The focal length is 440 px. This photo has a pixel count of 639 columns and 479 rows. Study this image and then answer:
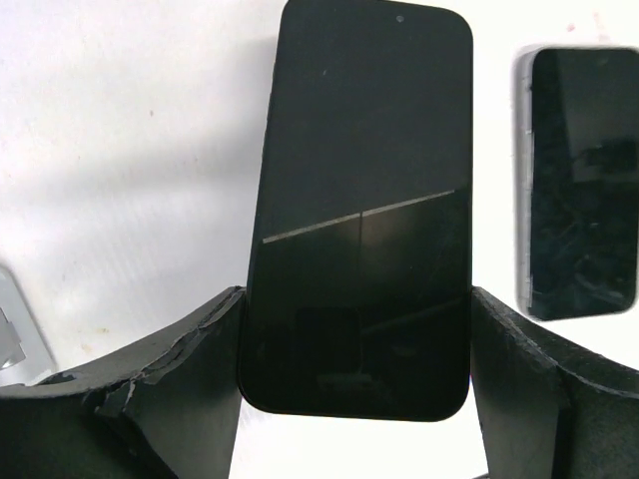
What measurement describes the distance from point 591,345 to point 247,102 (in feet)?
0.763

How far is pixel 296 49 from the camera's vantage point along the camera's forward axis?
0.155 metres

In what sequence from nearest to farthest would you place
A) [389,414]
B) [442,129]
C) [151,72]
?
[389,414]
[442,129]
[151,72]

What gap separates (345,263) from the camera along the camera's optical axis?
137 mm

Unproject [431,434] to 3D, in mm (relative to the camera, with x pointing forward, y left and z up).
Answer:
(235, -63, -109)

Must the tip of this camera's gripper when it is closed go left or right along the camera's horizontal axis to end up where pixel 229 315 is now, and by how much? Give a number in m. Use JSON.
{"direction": "left", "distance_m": 0.038}

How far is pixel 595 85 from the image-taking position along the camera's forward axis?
0.215 metres

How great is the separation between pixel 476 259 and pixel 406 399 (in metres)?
0.123

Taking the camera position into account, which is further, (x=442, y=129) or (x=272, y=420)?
(x=272, y=420)

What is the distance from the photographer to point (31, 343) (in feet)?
0.684

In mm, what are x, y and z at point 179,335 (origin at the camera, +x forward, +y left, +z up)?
(101, 31, -22)

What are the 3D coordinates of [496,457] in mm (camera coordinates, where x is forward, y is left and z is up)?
(106, -46, -56)

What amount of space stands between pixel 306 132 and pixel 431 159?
43 millimetres

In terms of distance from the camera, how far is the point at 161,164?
213 mm

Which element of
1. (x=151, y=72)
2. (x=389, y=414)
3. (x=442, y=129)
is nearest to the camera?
(x=389, y=414)

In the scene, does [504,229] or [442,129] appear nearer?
[442,129]

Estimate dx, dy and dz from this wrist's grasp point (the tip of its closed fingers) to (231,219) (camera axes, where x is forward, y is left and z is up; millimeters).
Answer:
(69, 57, 30)

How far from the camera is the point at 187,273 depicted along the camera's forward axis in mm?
218

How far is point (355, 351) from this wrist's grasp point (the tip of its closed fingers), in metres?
0.024

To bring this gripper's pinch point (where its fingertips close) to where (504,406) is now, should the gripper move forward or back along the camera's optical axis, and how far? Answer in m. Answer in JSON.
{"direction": "back", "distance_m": 0.049}

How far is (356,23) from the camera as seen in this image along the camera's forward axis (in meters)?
0.157

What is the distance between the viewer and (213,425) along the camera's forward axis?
0.354ft

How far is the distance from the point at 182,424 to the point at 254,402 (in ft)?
0.125

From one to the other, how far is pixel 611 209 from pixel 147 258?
0.245 m

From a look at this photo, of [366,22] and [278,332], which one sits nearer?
[278,332]

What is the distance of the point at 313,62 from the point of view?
153 millimetres

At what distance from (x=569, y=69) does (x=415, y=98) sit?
0.124 metres
